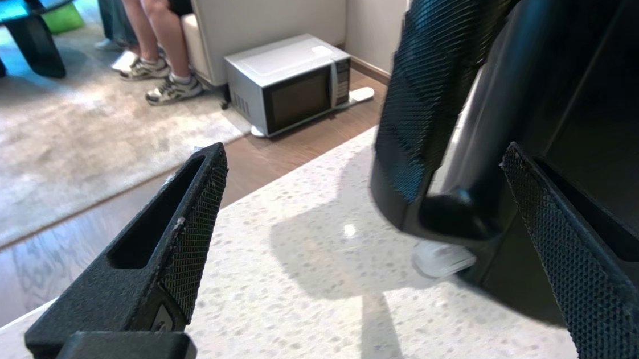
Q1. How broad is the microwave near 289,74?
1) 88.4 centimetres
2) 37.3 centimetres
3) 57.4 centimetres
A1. 3

